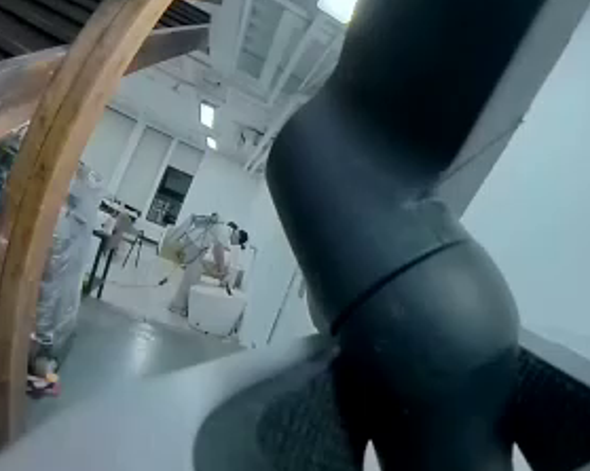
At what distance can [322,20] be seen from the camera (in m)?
1.607

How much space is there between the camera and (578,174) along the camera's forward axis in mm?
533

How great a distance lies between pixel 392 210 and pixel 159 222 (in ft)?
26.852

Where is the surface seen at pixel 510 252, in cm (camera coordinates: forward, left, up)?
(69.6, -53.6, -6.4)

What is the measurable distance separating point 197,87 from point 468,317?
454.5 centimetres

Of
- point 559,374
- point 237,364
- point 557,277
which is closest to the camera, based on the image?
point 559,374

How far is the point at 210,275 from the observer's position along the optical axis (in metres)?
5.257

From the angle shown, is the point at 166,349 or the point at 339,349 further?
the point at 166,349

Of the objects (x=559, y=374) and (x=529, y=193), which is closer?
(x=559, y=374)

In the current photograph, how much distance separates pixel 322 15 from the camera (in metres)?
1.568

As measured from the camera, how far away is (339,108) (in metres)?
0.089

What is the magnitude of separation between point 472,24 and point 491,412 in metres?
0.096

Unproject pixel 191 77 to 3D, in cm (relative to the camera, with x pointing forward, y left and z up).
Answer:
(377.2, 134.5, 179.6)

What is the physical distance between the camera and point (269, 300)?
301.6 centimetres

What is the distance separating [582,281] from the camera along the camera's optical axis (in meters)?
0.480

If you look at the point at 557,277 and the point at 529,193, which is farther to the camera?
the point at 529,193

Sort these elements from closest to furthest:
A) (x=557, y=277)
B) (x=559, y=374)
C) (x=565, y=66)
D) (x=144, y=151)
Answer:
1. (x=559, y=374)
2. (x=557, y=277)
3. (x=565, y=66)
4. (x=144, y=151)

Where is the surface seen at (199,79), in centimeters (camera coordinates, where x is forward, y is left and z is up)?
(390.9, 128.2, 184.0)

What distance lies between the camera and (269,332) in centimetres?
267.7

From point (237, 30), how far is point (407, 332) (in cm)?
261.5

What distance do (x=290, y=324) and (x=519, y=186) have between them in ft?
5.745

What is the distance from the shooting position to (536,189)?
2.153 feet
